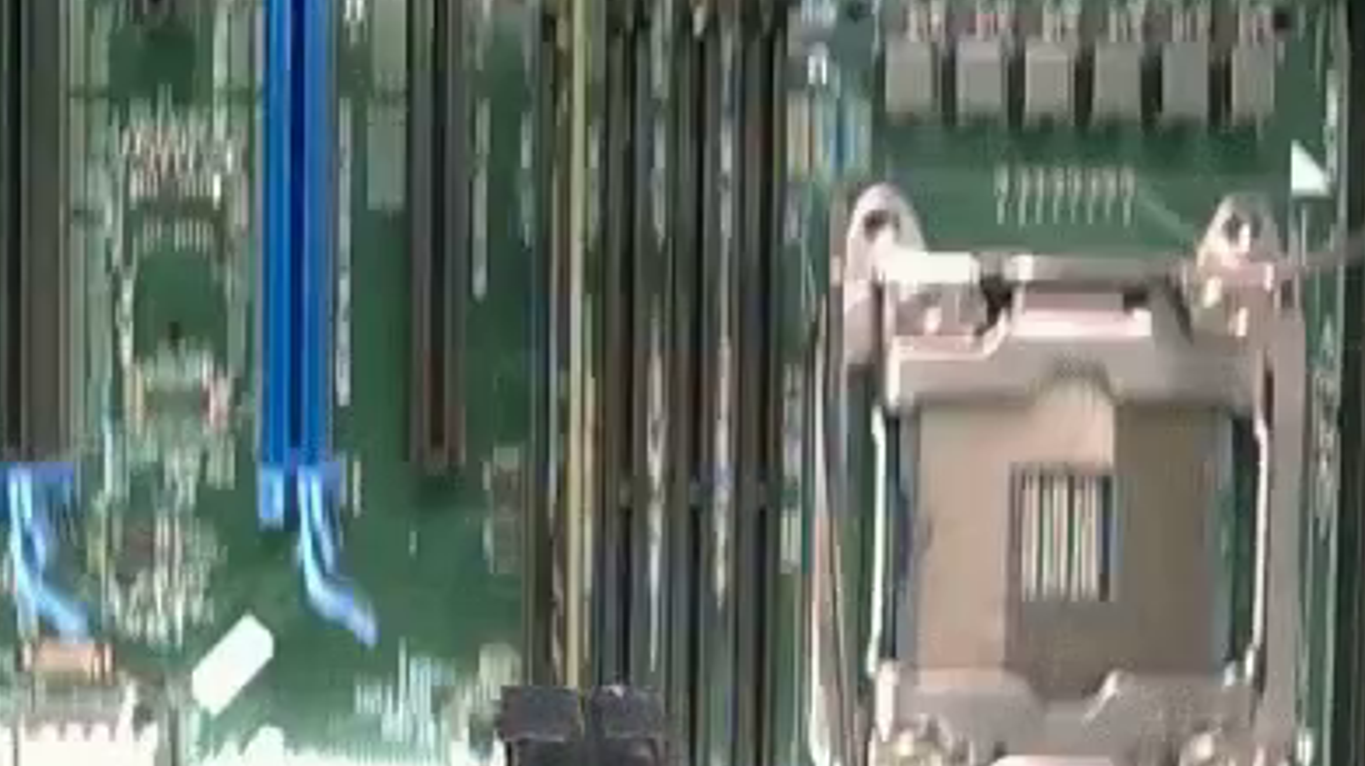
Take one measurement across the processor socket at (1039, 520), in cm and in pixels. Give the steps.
True span ≈ 7.0 cm
Opposite edges: (849, 516), (1294, 526)
Apparent span = √((1294 - 849)² + (526 - 516)²) = 445 px
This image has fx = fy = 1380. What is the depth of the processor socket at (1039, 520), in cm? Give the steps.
Depth = focal length · true span / apparent span = 1380 · 7.0 / 445 = 21.7 cm
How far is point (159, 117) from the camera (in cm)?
20.8
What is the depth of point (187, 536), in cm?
21.0
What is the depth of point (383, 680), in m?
0.211
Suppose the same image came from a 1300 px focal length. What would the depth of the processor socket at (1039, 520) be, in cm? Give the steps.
Depth = focal length · true span / apparent span = 1300 · 7.0 / 445 = 20.4 cm
